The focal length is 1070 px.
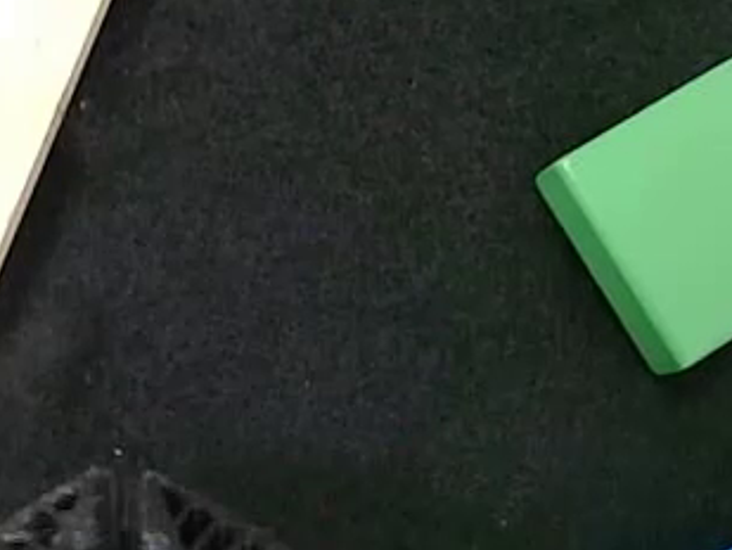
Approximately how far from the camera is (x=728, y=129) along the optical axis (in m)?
0.174

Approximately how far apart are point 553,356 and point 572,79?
44 mm

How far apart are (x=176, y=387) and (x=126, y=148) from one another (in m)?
0.036

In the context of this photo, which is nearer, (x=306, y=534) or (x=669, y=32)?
(x=306, y=534)

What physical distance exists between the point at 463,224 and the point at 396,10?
35 mm

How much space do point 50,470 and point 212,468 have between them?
0.074ft

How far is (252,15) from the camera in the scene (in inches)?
6.50

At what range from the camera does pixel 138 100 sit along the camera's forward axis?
0.515ft

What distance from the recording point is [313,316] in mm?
158

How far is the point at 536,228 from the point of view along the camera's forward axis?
0.562 ft

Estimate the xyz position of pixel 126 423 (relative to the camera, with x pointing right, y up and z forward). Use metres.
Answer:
(-0.033, -0.021, 0.146)

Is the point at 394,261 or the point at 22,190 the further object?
the point at 394,261

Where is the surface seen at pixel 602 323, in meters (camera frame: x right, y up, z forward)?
(0.036, -0.008, 0.171)

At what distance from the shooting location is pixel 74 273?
5.85 inches

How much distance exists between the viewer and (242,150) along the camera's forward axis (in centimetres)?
16.0

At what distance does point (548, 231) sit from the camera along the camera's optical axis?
0.564 ft

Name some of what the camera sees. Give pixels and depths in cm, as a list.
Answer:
- green square (697,209): 17.0 cm
